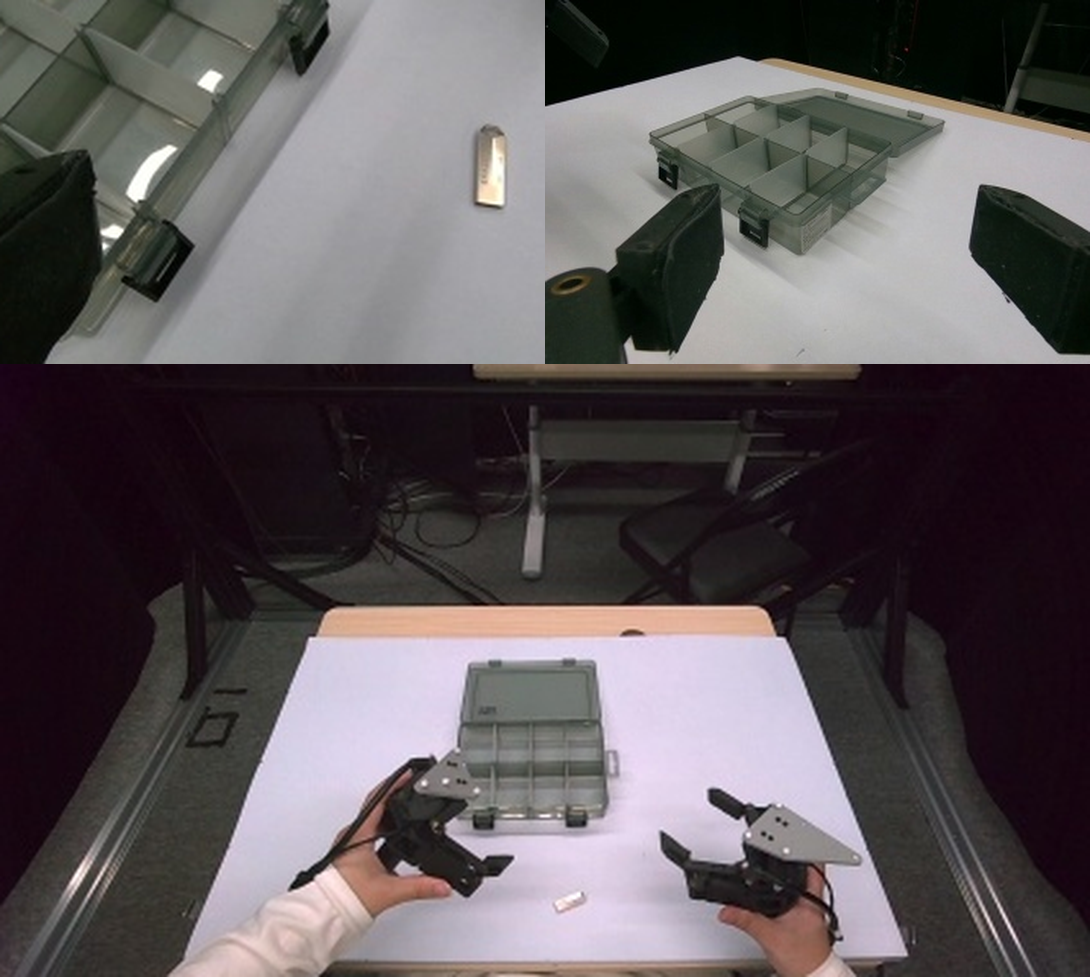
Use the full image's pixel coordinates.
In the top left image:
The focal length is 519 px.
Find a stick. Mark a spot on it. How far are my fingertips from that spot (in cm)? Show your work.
Where the fingertips would meet: pixel (360, 203), depth ≈ 11.4 cm
Stick: pixel (488, 167), depth ≈ 23.0 cm
Ahead = object depth - fingertip depth = 23.0 - 11.4 = 11.6 cm
Right of the fingertips ≈ 6.7 cm
Down from the fingertips ≈ -0.8 cm
Straight-line distance = √(ahead² + right² + down²) = √(11.6² + 6.7² + (-0.8)²) = 13.4 cm
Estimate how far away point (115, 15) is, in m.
0.219
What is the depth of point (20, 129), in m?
0.198
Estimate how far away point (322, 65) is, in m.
0.249
